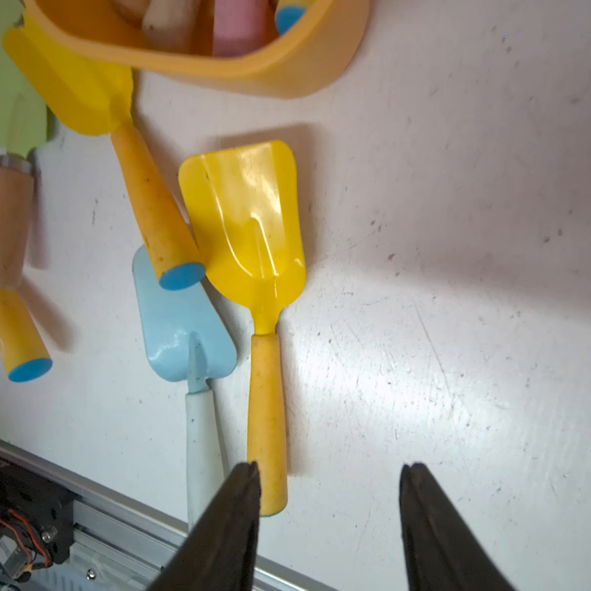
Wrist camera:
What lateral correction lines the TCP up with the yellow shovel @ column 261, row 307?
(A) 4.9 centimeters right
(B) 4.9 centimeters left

(B)

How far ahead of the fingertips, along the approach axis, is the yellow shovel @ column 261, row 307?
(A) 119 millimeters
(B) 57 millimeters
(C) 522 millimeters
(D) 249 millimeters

(A)

